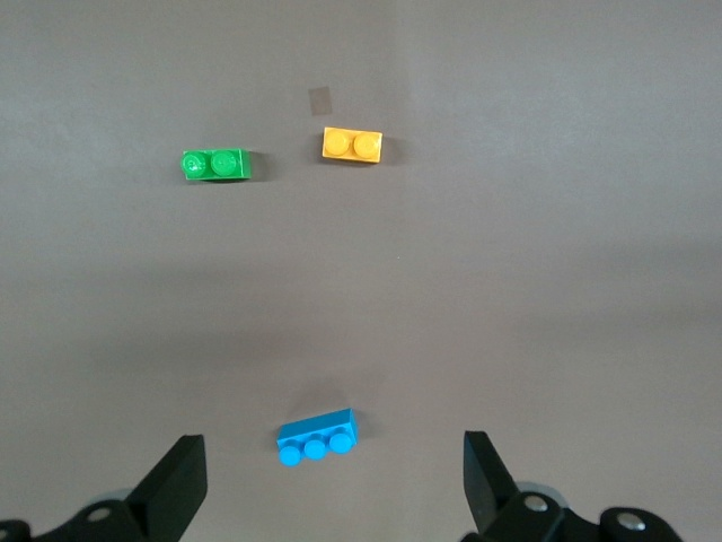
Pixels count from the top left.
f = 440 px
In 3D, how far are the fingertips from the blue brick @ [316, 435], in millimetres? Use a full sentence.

Measured from the fingertips, the blue brick @ [316, 435] is 400 mm away.

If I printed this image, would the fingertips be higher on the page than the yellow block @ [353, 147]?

No.

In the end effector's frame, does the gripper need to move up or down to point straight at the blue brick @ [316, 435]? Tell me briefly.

Move down.

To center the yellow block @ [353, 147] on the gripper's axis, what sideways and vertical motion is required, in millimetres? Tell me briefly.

Go 2 mm to the left and 173 mm up.

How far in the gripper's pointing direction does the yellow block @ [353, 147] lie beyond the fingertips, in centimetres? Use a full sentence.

Along the gripper's pointing direction, the yellow block @ [353, 147] lies ahead of the fingertips by 32.2 cm.

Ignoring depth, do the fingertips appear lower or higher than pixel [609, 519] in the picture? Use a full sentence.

The fingertips are higher in the picture.

